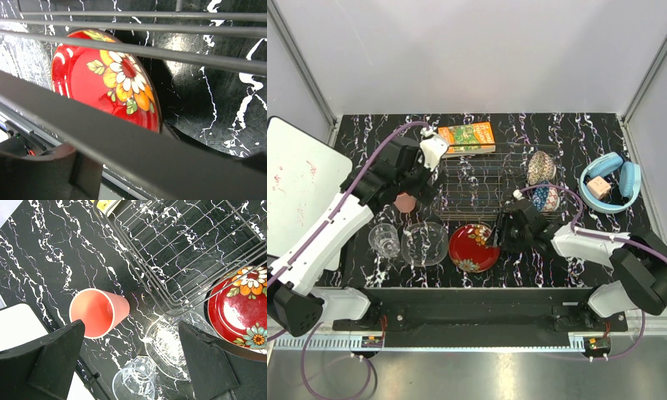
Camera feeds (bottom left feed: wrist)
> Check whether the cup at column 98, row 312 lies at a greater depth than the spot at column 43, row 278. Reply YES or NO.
NO
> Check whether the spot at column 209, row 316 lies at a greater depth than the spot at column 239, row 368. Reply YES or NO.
YES
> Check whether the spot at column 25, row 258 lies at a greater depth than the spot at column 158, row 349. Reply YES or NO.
YES
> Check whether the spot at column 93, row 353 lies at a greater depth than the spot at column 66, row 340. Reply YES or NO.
YES
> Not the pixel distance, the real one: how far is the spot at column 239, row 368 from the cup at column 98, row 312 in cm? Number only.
32.7
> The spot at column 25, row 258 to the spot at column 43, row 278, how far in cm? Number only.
8.6
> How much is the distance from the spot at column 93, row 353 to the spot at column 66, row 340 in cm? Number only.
34.3
